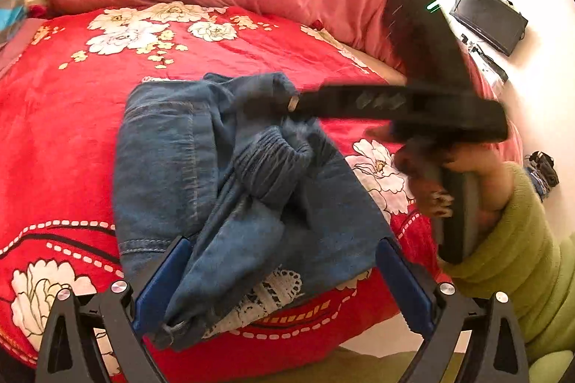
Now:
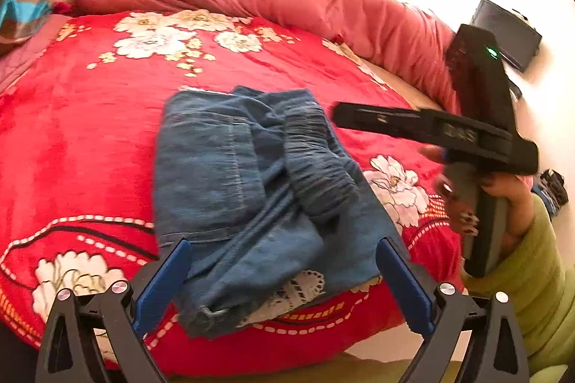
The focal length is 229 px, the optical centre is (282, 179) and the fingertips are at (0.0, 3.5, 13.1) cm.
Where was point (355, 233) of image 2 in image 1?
[337, 224]
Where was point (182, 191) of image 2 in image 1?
[140, 192]
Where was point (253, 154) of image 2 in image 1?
[212, 148]
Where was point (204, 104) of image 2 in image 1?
[165, 94]
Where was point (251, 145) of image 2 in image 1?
[211, 136]
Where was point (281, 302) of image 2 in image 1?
[252, 307]
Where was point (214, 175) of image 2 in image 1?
[172, 175]
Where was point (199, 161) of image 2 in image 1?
[156, 158]
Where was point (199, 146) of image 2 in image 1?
[157, 141]
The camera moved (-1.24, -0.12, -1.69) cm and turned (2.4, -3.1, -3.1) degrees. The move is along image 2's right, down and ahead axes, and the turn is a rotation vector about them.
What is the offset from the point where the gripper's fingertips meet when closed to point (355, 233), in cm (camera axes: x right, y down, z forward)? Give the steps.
Match in image 1: (337, 224)
Lens distortion: small
With the camera's turn undone = (337, 224) rotated by (-2.4, 3.1, 3.1) degrees = (348, 238)
Disparity in x = 348 - 355 = -7 px, too small to triangulate
Depth by eye: about 18.2 cm
Right of the camera: about 6.2 cm
Down from the camera: about 4.6 cm
Offset = (right, down, depth) - fingertips = (6.2, 4.6, 18.2) - (0.0, 3.5, 13.1) = (6.2, 1.1, 5.1) cm
Would closing now pinch that exact spot? no
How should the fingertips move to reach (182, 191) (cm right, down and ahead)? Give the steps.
Match in image 1: (140, 192)
Lens distortion: too large to triangulate
Depth by eye: about 12.9 cm
Right of the camera: about -6.0 cm
Down from the camera: about 0.8 cm
Offset = (right, down, depth) - fingertips = (-6.0, 0.8, 12.9) - (0.0, 3.5, 13.1) = (-6.0, -2.7, -0.2) cm
Would closing now pinch that exact spot? no
